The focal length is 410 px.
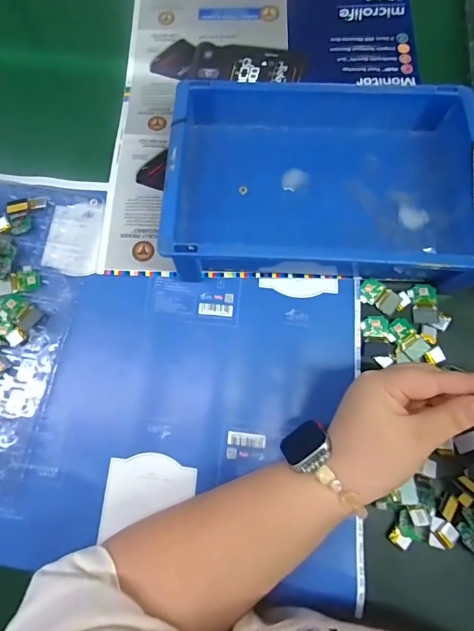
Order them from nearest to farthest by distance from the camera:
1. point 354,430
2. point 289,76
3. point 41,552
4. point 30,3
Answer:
point 354,430
point 41,552
point 289,76
point 30,3

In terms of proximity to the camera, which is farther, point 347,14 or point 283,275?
point 347,14

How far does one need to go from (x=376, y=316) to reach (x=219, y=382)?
6.49 inches

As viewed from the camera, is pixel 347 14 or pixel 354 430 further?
pixel 347 14

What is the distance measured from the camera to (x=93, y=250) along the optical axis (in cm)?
41.6

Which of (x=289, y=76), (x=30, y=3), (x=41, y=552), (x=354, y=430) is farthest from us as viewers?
(x=30, y=3)

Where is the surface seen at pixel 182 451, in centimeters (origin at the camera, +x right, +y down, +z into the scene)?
(-5.0, 12.1, 38.5)

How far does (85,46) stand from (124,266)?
0.633 meters

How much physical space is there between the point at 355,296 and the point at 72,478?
0.313m

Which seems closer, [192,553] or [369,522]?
[192,553]

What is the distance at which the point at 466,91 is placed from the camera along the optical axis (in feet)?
1.365

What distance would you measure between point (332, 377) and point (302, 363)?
2.9 cm

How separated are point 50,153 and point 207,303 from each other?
64.4 centimetres

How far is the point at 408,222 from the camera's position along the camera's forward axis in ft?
1.392

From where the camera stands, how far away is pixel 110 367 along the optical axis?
0.394 metres

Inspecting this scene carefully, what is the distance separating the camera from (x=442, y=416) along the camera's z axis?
30.2 centimetres

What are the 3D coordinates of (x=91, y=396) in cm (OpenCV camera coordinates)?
(-13.7, 7.4, 38.7)

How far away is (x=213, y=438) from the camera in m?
0.389

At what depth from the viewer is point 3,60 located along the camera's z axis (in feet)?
2.323

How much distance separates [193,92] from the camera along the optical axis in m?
0.404

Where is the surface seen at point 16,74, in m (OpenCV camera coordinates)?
(-0.440, -0.481, 0.732)

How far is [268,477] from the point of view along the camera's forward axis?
33.1 cm

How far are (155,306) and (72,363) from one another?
96mm
